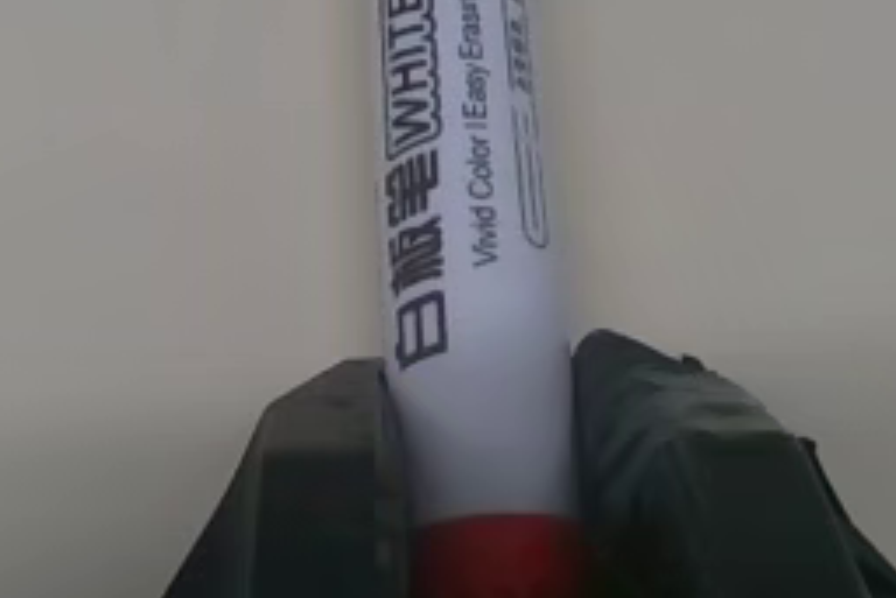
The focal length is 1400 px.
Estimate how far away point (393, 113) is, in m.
0.107
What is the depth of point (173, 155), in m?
0.121
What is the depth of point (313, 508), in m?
0.073
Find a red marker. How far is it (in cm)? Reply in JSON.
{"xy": [470, 271], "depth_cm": 9.7}
